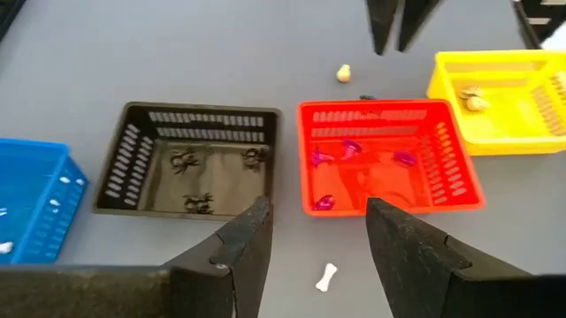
Less than 21 cm between the lens and the surface at (206, 160)?

no

How far do you reckon the surface at (271, 91) is from the surface at (118, 171) (cm)? Number only.

19

Which object, the surface at (323, 246) or the surface at (271, 91), has more distance to the camera?

surface at (271, 91)

Range to the surface at (539, 155) (cm)? Number only.

32

